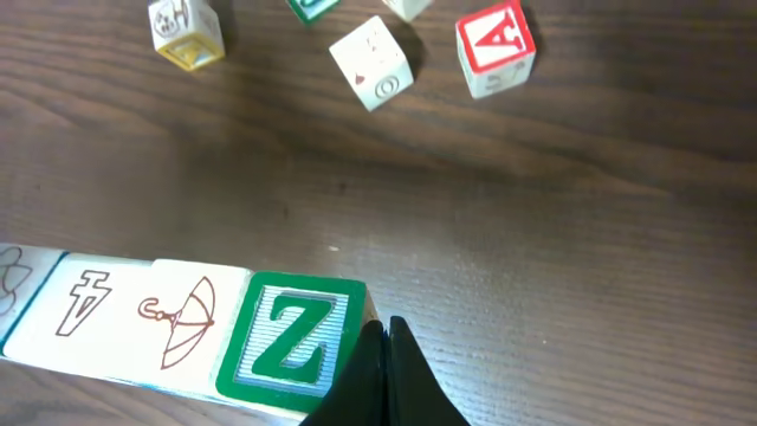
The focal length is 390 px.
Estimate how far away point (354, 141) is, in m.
0.22
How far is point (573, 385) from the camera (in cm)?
17.9
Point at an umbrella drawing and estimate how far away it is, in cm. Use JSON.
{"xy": [191, 321], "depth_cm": 9.0}
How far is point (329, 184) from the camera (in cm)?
22.0
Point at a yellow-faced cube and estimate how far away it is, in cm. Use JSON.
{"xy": [187, 40], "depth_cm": 22.4}
